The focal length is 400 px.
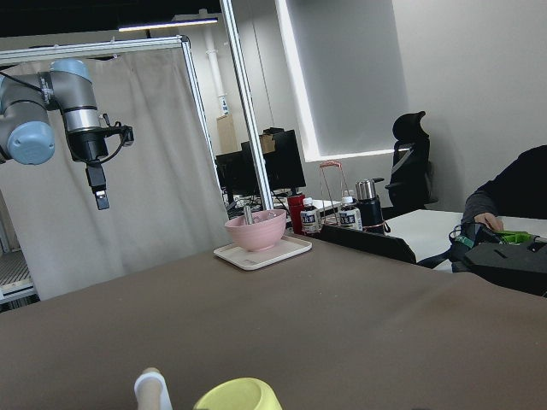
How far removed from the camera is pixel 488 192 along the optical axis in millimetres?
1506

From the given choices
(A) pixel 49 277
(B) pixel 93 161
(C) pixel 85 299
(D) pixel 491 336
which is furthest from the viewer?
(A) pixel 49 277

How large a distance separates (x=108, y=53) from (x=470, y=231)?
64.28 inches

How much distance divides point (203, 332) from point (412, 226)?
1002 mm

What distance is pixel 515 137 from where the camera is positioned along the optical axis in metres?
2.422

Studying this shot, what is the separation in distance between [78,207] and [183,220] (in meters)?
0.465

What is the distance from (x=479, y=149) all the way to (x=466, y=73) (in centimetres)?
51.2

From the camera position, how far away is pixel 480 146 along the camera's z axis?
2.642 m

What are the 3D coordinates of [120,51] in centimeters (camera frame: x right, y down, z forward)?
(-69.5, -68.5, 177.7)

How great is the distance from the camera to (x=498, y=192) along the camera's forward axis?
1.461 m

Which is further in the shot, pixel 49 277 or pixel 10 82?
pixel 49 277

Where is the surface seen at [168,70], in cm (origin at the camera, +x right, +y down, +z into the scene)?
(-50.1, -63.2, 187.2)

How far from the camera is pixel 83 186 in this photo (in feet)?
5.734

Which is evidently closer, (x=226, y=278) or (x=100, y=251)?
(x=226, y=278)

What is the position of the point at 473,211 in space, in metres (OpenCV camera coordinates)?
(0.691, 0.027, 1.369)

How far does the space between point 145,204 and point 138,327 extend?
1.112 meters

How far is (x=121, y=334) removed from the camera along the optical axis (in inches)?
31.64

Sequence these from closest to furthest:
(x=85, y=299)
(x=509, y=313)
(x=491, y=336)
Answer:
(x=491, y=336) < (x=509, y=313) < (x=85, y=299)

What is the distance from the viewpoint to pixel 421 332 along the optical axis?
0.578 m

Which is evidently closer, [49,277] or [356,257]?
[356,257]

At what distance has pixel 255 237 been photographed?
116.9 cm

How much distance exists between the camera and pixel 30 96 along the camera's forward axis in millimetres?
781

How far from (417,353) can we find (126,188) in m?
1.581
